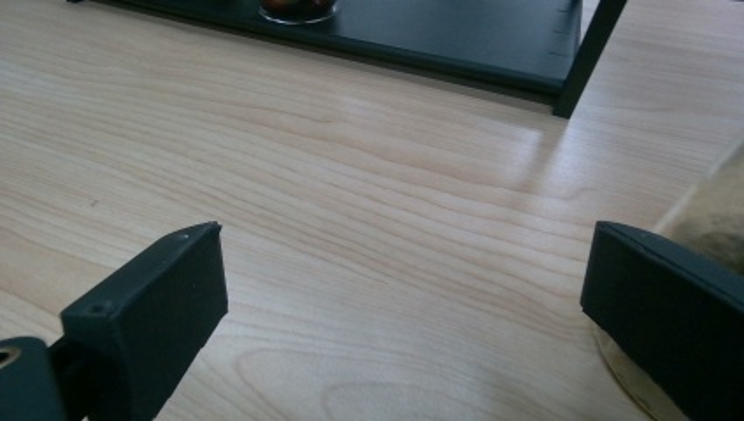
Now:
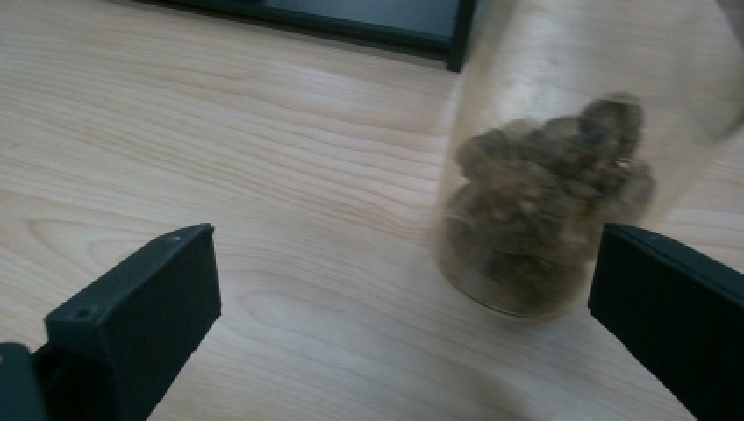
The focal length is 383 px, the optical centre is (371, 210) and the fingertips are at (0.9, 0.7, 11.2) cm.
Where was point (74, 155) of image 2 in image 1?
[161, 216]
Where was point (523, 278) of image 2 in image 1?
out of view
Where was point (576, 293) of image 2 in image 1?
out of view
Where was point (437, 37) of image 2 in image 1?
[545, 79]
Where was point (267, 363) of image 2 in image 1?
out of view
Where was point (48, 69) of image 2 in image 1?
[120, 107]
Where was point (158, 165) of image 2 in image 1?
[258, 233]
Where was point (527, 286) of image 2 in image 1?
out of view
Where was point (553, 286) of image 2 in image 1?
out of view
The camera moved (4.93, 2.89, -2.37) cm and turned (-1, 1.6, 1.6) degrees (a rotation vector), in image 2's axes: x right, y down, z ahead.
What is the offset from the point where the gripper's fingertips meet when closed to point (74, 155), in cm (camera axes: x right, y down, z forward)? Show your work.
Match in image 1: (161, 216)
Lens distortion: small
With the camera's turn undone = (161, 216) rotated by (1, -1.6, -1.6) degrees = (147, 215)
Disparity in x = 147 - 74 = 73 px
Pixels from centre = 147 - 371 = -224 px
Depth = (focal length × move right - pixels from centre × move ahead) / disparity = (383 × 4.93 - (-224) × (-2.37)) / 73 = (1888.19 - 530.88) / 73 = 1357.31 / 73 = 18.6 cm
Right of the camera ≈ -14.6 cm
Down from the camera ≈ -2.7 cm
Offset = (right, down, depth) - fingertips = (-14.6, -2.7, 18.6) - (0.9, 0.7, 11.2) = (-15.5, -3.4, 7.4) cm
Between the fingers? no
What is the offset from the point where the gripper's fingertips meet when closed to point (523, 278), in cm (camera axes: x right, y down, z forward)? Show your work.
Match in image 1: out of view, so can't triangulate
Depth ≈ 11.8 cm
Right of the camera = (x - centre x) × depth / focal length = (523 - 371) × 11.8 / 383 = 4.7 cm
Down from the camera = (y - centre y) × depth / focal length = (278 - 210) × 11.8 / 383 = 2.1 cm
Offset = (right, down, depth) - fingertips = (4.7, 2.1, 11.8) - (0.9, 0.7, 11.2) = (3.8, 1.4, 0.6) cm
Between the fingers? maybe
